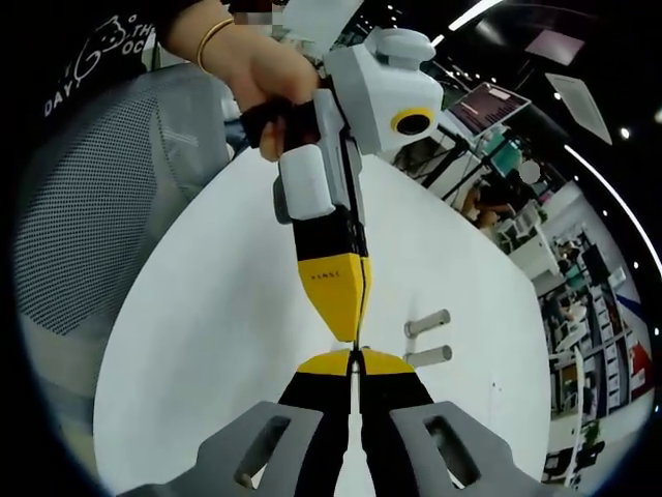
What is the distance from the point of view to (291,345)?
0.20 metres

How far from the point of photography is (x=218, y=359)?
15.9 cm

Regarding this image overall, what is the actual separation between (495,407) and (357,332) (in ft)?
1.42

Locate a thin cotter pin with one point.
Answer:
(357, 343)

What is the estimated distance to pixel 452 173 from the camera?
172.2 centimetres

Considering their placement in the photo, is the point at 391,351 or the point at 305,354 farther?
the point at 391,351

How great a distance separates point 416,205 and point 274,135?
40.6cm

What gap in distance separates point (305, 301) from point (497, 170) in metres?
1.81

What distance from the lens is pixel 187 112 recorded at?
176 mm

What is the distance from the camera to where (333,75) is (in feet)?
0.28

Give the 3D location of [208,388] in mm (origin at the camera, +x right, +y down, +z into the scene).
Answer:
(-123, 122, 139)

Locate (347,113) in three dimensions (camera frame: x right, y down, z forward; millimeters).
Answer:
(1, -79, 107)

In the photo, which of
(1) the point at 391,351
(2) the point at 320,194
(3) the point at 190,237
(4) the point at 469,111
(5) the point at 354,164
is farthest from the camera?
(4) the point at 469,111

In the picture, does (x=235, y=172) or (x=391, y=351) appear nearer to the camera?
(x=391, y=351)

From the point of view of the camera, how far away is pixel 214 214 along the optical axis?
23.0 cm

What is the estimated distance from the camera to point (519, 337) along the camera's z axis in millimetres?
447

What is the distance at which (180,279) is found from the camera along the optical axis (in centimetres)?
17.5

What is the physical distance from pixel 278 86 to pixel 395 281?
11.17 inches
